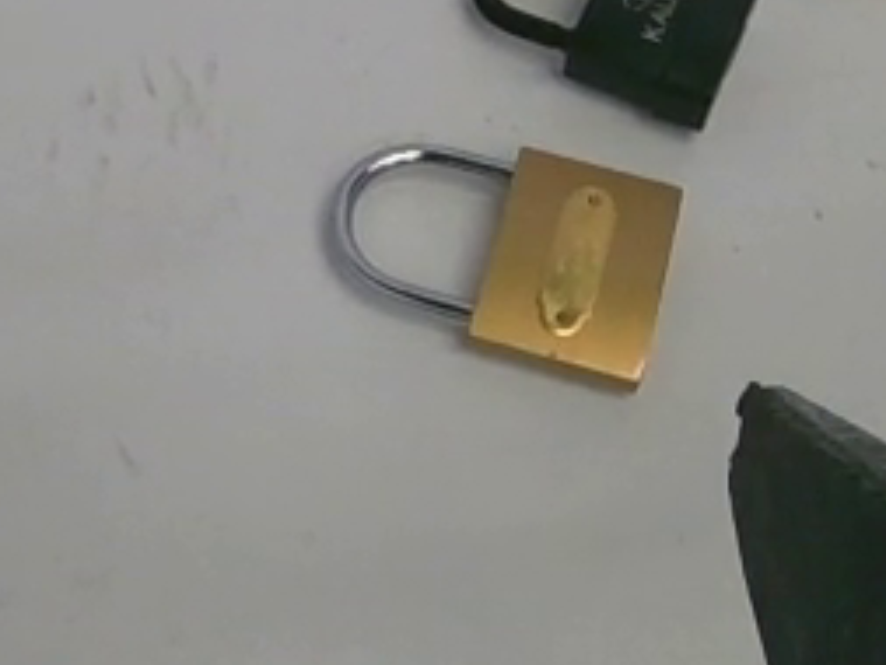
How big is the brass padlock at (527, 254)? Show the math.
Actual size: about 9.7 cm
Edges: (338, 205), (660, 289)
Size in the image = sqrt((660 - 338)^2 + (289 - 205)^2) = 333 px
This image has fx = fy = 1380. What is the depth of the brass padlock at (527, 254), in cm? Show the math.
Distance = focal length * actual size / size in the image = 1380 * 9.7 / 333 = 40.2 cm
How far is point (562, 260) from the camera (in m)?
0.393
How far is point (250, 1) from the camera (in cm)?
45.7
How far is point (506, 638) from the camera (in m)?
0.358
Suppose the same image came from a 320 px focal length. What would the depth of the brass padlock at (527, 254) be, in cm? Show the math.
Distance = focal length * actual size / size in the image = 320 * 9.7 / 333 = 9.3 cm
